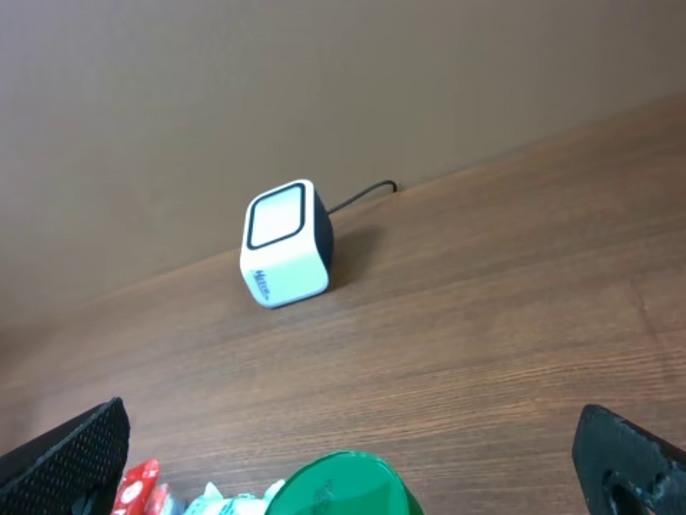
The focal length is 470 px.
Q1. Is the surface at [570, 494] further back in the scene than the surface at [92, 25]?
A1. No

Q2. Is the surface at [169, 381] more remote from the camera than the surface at [79, 372]?
A2. No

Q3. Work out how far the surface at [545, 128] is from the camera's viewpoint. I need it in cm. Round it. Number only.
A3. 54

Q4. How far off is the surface at [400, 110] from whoever took this picture (cm)? Round it. Number only.
A4. 56

Q5. depth from camera for the surface at [215, 132]
I need it in cm. Round it. Number only.
A5. 61

